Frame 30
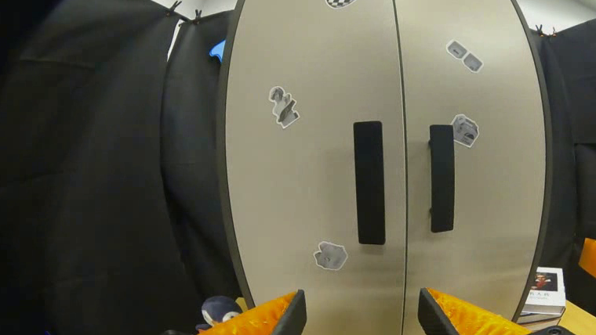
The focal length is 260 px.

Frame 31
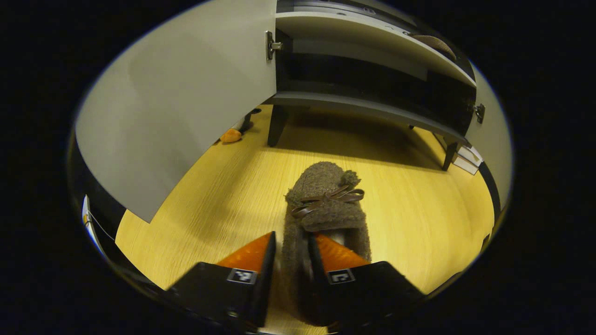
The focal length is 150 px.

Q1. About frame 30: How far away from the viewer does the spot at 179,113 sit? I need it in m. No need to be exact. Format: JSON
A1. {"result_m": 0.88}

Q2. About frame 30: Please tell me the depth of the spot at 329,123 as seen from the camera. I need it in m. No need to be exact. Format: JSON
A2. {"result_m": 0.26}

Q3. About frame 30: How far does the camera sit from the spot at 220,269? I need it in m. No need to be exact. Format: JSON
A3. {"result_m": 0.93}

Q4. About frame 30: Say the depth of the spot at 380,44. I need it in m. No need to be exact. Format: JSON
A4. {"result_m": 0.24}

